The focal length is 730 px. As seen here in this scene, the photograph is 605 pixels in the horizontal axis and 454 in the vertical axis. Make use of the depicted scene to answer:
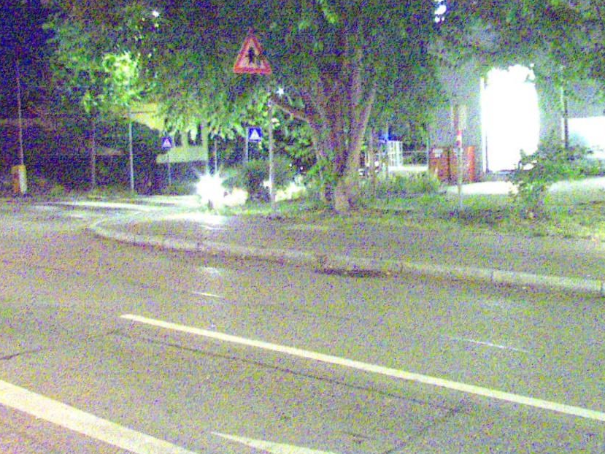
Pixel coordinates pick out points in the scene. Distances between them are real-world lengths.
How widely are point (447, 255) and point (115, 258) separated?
4502 millimetres

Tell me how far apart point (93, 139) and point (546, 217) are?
24.1 metres

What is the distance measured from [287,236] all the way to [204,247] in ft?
3.92

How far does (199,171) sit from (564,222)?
3897 centimetres

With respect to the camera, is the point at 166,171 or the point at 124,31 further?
the point at 166,171

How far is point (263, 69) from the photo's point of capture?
40.0ft

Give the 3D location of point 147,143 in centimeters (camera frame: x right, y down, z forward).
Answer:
(-844, -441, 3912)

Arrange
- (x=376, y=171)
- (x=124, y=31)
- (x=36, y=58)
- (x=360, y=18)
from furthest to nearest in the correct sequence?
(x=36, y=58) > (x=376, y=171) > (x=124, y=31) > (x=360, y=18)

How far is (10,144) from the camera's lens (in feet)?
139

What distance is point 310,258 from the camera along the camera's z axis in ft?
30.3

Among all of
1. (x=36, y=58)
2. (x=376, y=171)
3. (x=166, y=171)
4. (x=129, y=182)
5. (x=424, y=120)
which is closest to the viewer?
(x=424, y=120)

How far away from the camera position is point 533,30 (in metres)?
11.1

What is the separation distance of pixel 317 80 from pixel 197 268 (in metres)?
4.91

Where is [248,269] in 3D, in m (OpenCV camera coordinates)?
(-0.66, 0.50, 8.95)

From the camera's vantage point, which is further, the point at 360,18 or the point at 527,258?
the point at 360,18

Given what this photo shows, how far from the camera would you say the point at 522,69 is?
13001mm

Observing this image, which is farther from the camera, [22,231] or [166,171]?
[166,171]

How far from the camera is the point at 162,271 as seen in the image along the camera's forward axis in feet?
29.4

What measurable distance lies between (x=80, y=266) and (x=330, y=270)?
3205mm

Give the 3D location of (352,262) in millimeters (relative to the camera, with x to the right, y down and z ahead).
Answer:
(595, 404, 8857)

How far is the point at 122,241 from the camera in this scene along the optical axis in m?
11.9

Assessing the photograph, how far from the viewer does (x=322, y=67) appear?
516 inches

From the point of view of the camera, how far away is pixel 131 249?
10799 millimetres
